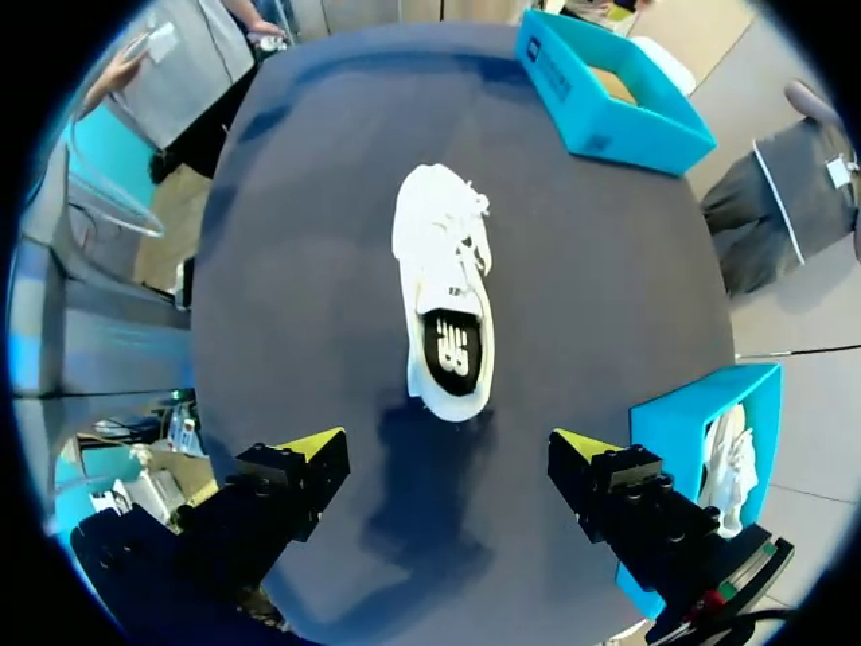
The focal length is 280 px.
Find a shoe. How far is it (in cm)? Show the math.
Location: (440, 248)
Opposite edges: (403, 296), (485, 290)
Apparent size = sqrt((485 - 403)^2 + (296 - 290)^2) = 82 px
Actual size: about 7.2 cm
Distance = focal length * actual size / apparent size = 280 * 7.2 / 82 = 24.6 cm
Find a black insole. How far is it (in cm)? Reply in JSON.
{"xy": [452, 335], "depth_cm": 29.4}
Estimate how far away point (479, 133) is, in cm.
36.5
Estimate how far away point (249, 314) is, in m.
0.321
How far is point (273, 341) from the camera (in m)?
0.320
